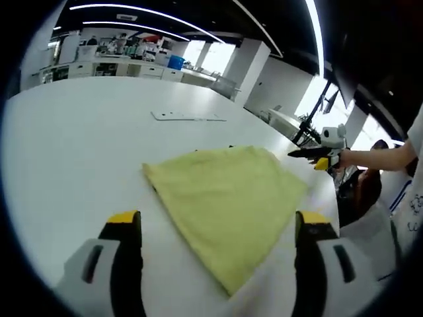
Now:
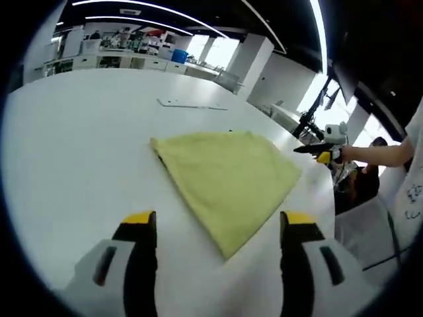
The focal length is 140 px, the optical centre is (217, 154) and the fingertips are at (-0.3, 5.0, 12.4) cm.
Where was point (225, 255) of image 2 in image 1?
[229, 292]
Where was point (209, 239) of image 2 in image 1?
[212, 278]
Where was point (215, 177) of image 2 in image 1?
[215, 207]
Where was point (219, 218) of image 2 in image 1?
[221, 256]
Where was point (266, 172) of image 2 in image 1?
[270, 193]
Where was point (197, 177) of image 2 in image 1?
[195, 208]
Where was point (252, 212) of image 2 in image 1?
[255, 242]
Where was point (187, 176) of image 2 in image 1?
[183, 208]
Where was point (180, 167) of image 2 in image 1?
[175, 198]
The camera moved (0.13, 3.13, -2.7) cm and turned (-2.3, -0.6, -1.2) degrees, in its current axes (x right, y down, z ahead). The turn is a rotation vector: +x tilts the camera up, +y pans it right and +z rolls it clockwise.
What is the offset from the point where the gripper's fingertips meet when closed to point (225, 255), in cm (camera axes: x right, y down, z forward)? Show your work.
Match in image 1: (229, 292)
Lens distortion: too large to triangulate
Depth ≈ 12.8 cm
Right of the camera ≈ 0.9 cm
Down from the camera ≈ 11.5 cm
Offset = (right, down, depth) − fingertips = (0.9, 11.5, 12.8) − (-0.3, 5.0, 12.4) = (1.2, 6.5, 0.4) cm
Is that point where the fingertips would close? no
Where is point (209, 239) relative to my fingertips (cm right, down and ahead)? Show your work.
Match in image 1: (212, 278)
Lens distortion: too large to triangulate
Depth ≈ 14.0 cm
Right of the camera ≈ -0.8 cm
Down from the camera ≈ 9.8 cm
Offset = (right, down, depth) − fingertips = (-0.8, 9.8, 14.0) − (-0.3, 5.0, 12.4) = (-0.5, 4.8, 1.6) cm
Is that point where the fingertips would close? no
